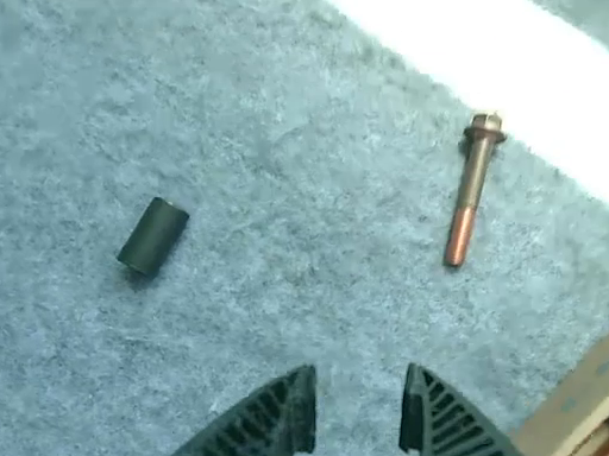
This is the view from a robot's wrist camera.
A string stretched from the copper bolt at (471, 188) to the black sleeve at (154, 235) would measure 14.7 cm.
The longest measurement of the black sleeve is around 3.3 cm.
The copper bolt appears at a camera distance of 25.4 cm.
